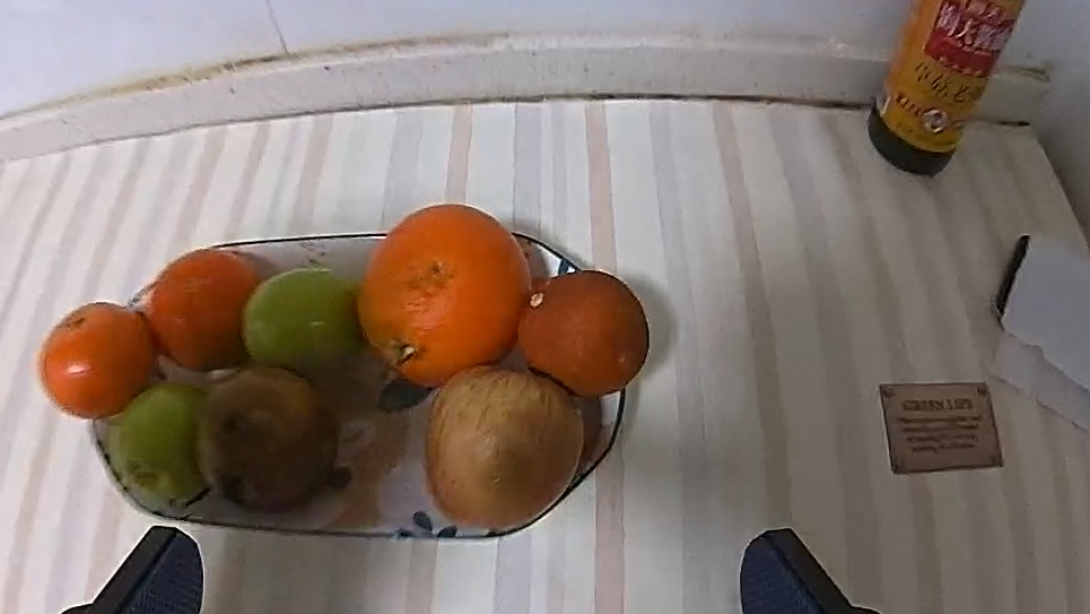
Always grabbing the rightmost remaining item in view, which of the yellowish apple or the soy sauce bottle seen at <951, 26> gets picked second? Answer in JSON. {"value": "the yellowish apple"}
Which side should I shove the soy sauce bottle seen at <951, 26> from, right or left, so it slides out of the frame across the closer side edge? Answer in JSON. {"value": "left"}
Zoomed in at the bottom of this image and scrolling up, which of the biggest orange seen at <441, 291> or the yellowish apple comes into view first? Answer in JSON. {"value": "the yellowish apple"}
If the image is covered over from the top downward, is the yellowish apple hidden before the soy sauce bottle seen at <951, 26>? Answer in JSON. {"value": "no"}
